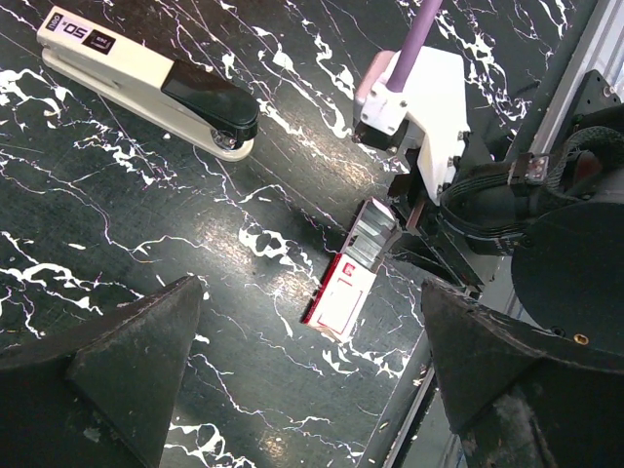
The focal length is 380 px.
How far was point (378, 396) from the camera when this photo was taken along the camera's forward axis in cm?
34.9

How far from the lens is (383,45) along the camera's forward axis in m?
0.373

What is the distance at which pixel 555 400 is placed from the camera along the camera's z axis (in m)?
0.067

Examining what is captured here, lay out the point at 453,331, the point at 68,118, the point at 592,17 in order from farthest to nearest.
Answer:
the point at 592,17, the point at 68,118, the point at 453,331

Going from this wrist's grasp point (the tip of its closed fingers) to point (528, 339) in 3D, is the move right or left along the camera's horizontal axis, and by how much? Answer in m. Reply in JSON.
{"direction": "right", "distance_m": 0.051}

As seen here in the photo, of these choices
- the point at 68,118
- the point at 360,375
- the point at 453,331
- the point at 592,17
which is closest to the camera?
the point at 453,331

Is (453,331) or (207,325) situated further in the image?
(207,325)

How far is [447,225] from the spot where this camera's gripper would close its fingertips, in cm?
10.3

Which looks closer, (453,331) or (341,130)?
(453,331)

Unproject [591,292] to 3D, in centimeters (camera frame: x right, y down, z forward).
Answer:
(9.0, 1.8, 12.1)

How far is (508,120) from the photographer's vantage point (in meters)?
0.435

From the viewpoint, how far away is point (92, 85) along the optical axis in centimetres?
26.7

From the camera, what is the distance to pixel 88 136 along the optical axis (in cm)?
26.9

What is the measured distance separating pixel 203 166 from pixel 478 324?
9.91 inches

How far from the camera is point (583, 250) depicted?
11.9 cm

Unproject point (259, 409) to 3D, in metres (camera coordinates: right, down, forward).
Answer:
(-0.043, 0.139, 0.306)

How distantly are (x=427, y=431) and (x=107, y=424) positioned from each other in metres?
0.354

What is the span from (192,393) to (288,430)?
87 mm

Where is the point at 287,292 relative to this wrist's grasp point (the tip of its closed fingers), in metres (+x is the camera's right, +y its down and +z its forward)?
(-0.020, 0.026, 0.171)

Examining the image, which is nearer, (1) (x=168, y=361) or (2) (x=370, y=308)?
(1) (x=168, y=361)

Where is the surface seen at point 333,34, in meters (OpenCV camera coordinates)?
(0.019, -0.189, 0.352)

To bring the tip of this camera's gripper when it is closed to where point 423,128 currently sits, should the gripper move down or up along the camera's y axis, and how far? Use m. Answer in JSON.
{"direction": "up", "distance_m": 0.071}

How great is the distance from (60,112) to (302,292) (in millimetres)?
224

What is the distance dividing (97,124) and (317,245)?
193 millimetres

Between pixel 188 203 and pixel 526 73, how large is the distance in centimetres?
42.1

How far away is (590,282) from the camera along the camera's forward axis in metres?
0.121

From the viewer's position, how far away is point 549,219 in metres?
0.125
